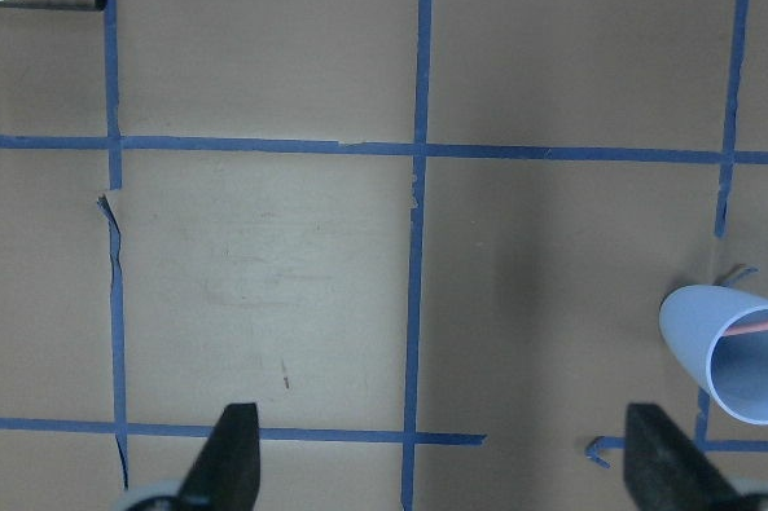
Q: Should you shift left or right to be lined up with the blue cup?
A: Right.
Q: Along the gripper's forward direction, how far do the fingertips have left to the blue cup, in mm? A rough figure will do. Say it as you would aloud.
A: Two hundred sixty-seven millimetres.
